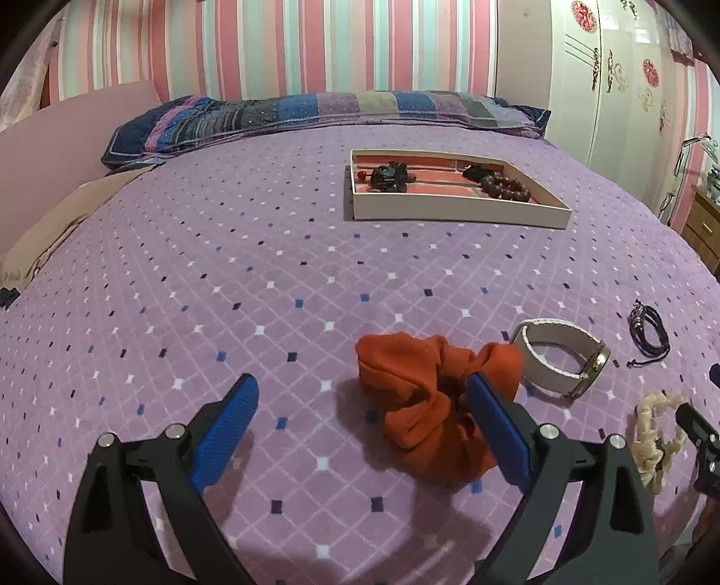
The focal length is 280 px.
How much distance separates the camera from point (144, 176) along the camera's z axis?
69.2 cm

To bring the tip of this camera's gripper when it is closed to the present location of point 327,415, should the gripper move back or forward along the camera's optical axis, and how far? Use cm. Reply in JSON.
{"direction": "forward", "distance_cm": 1.9}

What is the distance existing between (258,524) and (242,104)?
5.066ft

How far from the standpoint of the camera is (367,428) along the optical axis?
0.144 metres

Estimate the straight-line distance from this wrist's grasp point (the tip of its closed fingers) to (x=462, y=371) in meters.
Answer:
0.055

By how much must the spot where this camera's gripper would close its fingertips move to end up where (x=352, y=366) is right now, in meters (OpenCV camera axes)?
(-0.005, 0.011, 0.045)

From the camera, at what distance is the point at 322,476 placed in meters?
0.123

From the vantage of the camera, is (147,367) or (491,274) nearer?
(147,367)

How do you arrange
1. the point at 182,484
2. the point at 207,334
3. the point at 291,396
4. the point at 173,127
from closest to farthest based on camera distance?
1. the point at 182,484
2. the point at 291,396
3. the point at 207,334
4. the point at 173,127

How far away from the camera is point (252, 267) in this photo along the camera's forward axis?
0.851ft

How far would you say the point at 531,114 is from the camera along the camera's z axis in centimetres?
102.4

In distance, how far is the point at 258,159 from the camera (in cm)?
60.5

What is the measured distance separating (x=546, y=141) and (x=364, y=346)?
153.6cm

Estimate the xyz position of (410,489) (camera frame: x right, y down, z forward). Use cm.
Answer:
(2.6, 10.0, 11.6)

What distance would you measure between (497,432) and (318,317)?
0.154 m

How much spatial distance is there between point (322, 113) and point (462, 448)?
1.168 m

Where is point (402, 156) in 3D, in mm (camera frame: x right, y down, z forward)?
(84, -273, 492)

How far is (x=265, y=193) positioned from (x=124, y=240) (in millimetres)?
268

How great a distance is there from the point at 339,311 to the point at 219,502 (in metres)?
0.160

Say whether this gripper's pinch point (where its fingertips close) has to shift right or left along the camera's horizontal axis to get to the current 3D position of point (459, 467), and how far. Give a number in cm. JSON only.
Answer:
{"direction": "right", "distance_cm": 4.7}

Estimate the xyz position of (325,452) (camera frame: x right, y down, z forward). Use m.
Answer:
(-0.019, 0.085, 0.133)

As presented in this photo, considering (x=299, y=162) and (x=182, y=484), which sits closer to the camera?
(x=182, y=484)

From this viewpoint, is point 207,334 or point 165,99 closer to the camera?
point 207,334

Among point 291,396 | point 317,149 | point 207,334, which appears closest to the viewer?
point 291,396

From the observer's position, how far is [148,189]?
1.820ft

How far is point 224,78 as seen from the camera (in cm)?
118.6

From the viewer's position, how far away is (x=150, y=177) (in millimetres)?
659
